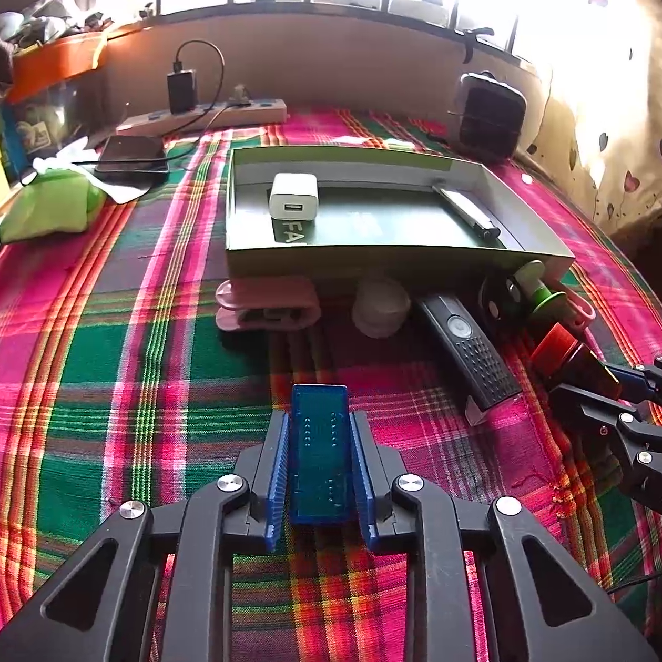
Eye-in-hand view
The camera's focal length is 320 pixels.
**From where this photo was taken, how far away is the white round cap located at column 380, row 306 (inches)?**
about 6.0 inches

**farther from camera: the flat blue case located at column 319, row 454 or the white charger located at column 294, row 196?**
the white charger

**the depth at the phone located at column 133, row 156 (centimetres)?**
about 25.3 centimetres

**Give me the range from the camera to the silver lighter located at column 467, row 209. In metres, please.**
about 0.239 metres

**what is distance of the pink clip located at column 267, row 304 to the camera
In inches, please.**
about 5.5 inches

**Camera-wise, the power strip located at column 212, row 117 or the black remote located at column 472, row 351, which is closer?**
the black remote

